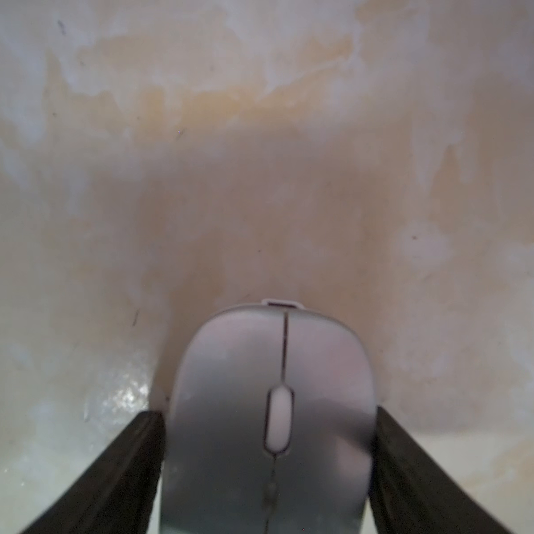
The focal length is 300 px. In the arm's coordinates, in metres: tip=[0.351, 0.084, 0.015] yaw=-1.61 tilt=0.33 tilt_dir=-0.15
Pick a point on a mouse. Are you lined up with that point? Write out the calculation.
Mouse: pixel (270, 407)
Spot straight below the gripper: (256, 434)
Gap right in the picture ≈ 0.003 m
Gap up in the picture ≈ 0.017 m
Picture right, in the arm's axes = (cos(yaw), sin(yaw)) = (cos(-1.61), sin(-1.61)) = (-0.039, -0.999)
Picture up, in the arm's axes = (-sin(yaw), cos(yaw)) = (0.999, -0.039)
Move = gap right · picture right + gap up · picture up = 0.003 · (-0.039, -0.999) + 0.017 · (0.999, -0.039) = (0.017, -0.004) m
Goal = tip + move = (0.351, 0.084) + (0.017, -0.004) = (0.368, 0.080) m
Distance to move = √(0.017² + (-0.004)²) = 0.017 m
Lined up (within 0.02 m)? 0.017 < 0.02, so yes
